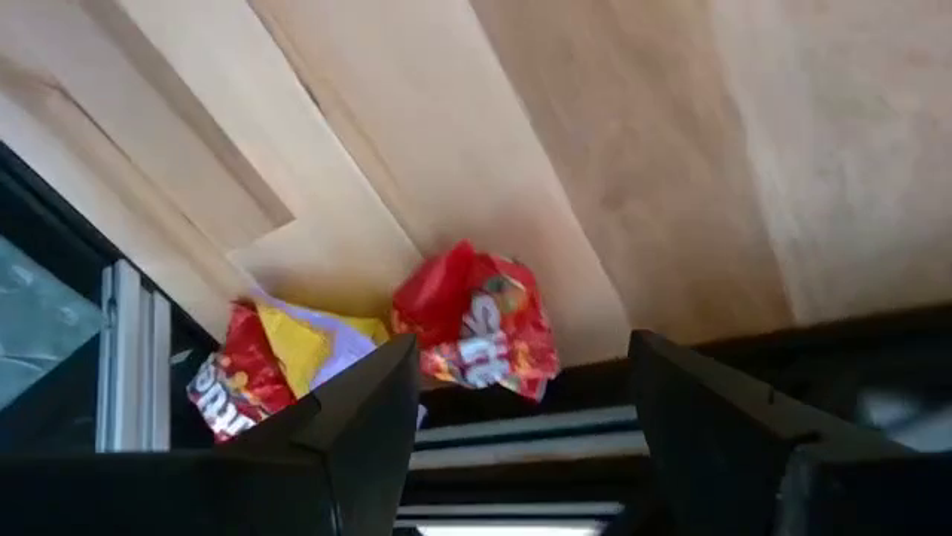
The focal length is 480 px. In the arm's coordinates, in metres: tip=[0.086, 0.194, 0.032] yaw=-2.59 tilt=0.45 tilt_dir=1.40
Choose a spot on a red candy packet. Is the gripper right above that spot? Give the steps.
Red candy packet: pixel (467, 304)
Spot straight below the gripper: (566, 247)
Gap right in the image ≈ -0.024 m
Gap up in the image ≈ -0.010 m
Image right, in the arm's axes = (cos(yaw), sin(yaw)) = (cos(-2.59), sin(-2.59)) = (-0.852, -0.524)
Image up, in the arm's axes = (-sin(yaw), cos(yaw)) = (0.524, -0.852)
Move = gap right × image right + gap up × image up = -0.024 × (-0.852, -0.524) + (-0.010) × (0.524, -0.852) = (0.015, 0.021) m
New position = tip + move = (0.086, 0.194) + (0.015, 0.021) = (0.101, 0.215) m
Distance to move = √(0.015² + 0.021²) = 0.026 m
Lined up (within 0.02 m)? 0.026 ≥ 0.02, so no
